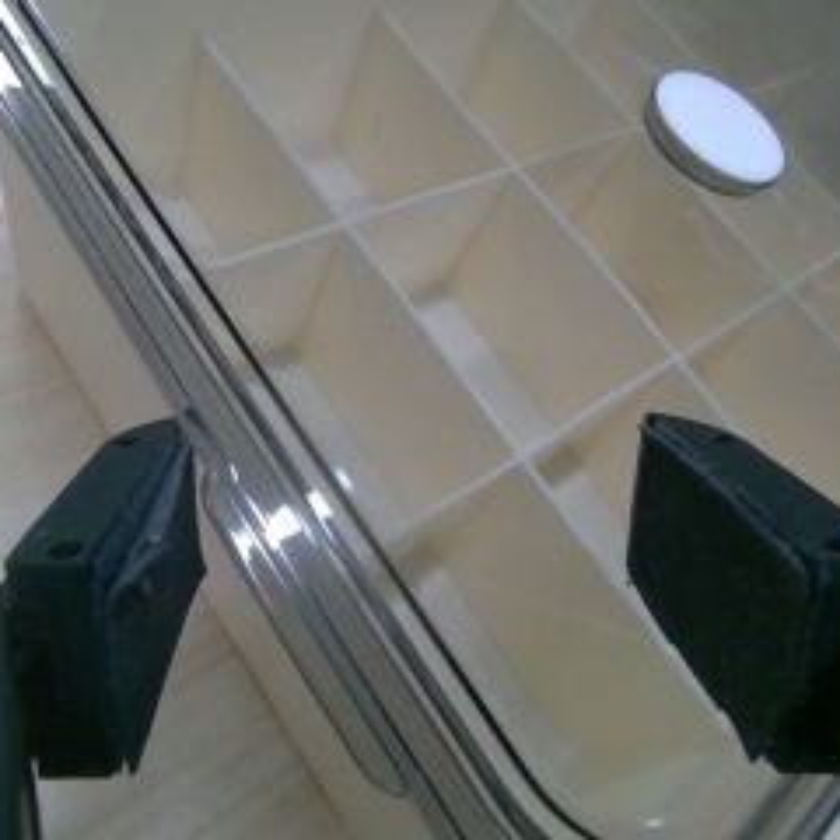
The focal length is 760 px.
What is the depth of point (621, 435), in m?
0.20
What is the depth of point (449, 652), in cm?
8.5
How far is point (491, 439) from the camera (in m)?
0.15
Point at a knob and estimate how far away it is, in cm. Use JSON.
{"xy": [715, 127], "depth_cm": 17.5}
